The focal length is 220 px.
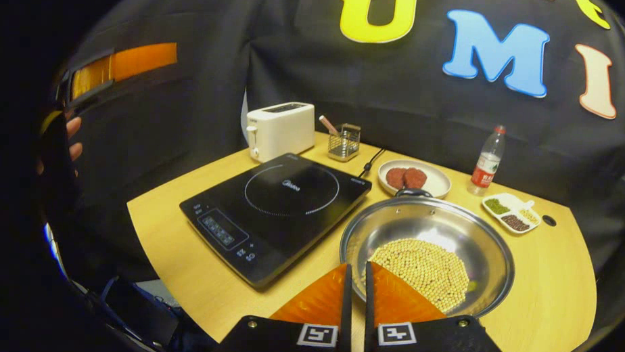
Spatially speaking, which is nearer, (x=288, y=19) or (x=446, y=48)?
(x=446, y=48)

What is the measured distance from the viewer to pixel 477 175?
0.46 meters

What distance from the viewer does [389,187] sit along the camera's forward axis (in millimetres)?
489

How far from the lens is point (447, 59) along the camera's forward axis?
0.50m

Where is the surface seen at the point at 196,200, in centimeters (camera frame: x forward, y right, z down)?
(39.0, -23.7, 5.3)

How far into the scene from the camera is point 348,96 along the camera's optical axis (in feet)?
2.54

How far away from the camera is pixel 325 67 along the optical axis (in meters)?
0.77

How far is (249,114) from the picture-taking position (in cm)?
58.4

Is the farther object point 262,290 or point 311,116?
point 311,116

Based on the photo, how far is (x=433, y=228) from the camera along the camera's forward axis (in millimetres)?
345

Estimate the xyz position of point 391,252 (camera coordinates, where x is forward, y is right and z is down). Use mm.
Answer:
(327, 128, 149)

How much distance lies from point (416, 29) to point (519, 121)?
0.49 m

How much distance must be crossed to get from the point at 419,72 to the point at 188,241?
0.82 meters

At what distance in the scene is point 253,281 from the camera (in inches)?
9.58

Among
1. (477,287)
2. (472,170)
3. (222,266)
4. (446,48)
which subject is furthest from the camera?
(472,170)

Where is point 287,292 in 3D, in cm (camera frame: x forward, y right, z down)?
(27.2, -4.4, 18.8)

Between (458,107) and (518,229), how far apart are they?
46.5 cm

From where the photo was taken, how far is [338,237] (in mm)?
371

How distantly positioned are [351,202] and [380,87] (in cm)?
53.0

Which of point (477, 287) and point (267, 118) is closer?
point (477, 287)

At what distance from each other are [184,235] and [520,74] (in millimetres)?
998

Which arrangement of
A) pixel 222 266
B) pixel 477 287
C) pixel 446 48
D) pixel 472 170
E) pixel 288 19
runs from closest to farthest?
pixel 477 287, pixel 222 266, pixel 446 48, pixel 472 170, pixel 288 19

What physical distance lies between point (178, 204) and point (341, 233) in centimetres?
39.2
